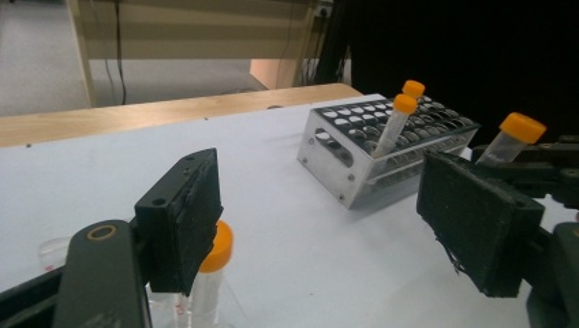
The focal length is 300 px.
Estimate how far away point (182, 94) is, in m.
1.899
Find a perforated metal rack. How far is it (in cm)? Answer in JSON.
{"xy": [358, 176], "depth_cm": 31.0}
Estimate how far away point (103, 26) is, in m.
1.215
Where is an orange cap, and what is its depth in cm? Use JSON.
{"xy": [519, 126], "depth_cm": 17.9}
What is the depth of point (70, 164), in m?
0.302
